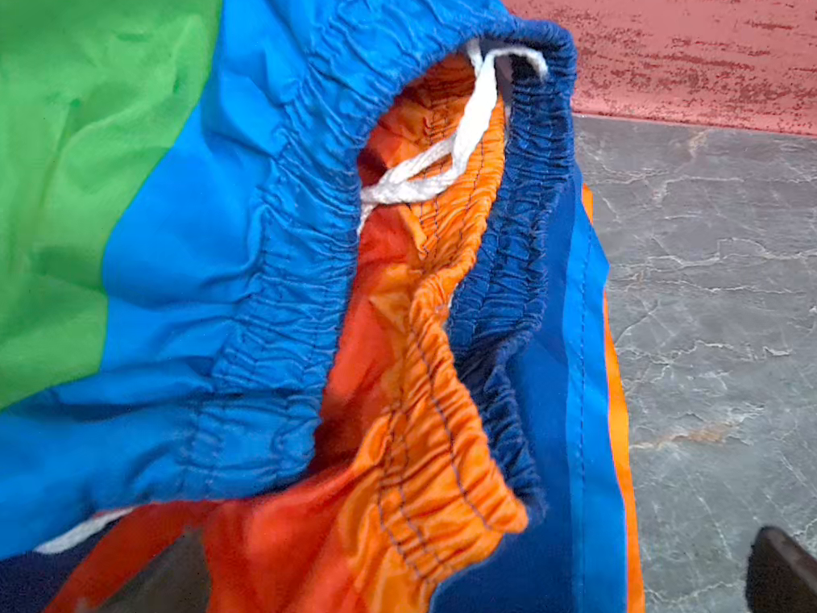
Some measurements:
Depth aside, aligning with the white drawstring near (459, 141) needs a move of 0.3cm to the left and 4.6cm up.
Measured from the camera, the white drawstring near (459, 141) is 14.8cm away.
